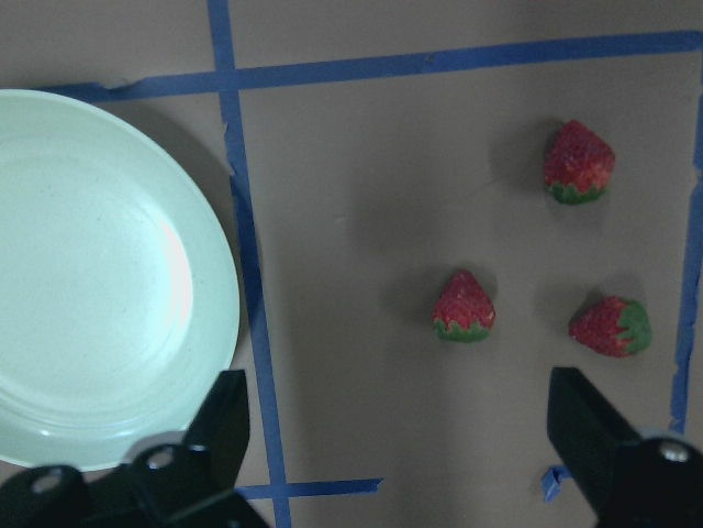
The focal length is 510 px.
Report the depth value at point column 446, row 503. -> Around 31.5 centimeters.
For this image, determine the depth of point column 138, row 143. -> Estimated at 24.1 centimeters.
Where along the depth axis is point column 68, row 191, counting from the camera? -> 25.9 centimeters or so.
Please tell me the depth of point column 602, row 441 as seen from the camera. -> 11.3 centimeters, roughly.
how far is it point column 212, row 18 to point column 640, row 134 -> ~21.9 centimeters
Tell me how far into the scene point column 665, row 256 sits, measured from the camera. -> That's 27.4 centimeters.
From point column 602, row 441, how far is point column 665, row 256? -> I get 20.0 centimeters.
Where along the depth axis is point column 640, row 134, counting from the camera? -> Roughly 25.8 centimeters.
